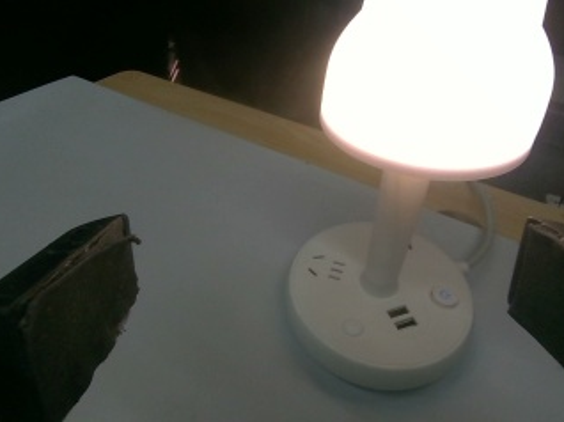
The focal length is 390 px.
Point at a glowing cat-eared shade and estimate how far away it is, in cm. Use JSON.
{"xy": [440, 80], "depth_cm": 13.2}
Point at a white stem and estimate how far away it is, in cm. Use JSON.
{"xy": [403, 192], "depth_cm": 18.1}
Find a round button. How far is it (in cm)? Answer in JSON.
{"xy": [446, 296], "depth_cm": 23.4}
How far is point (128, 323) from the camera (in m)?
0.25
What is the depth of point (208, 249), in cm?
30.4
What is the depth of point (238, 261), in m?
0.29
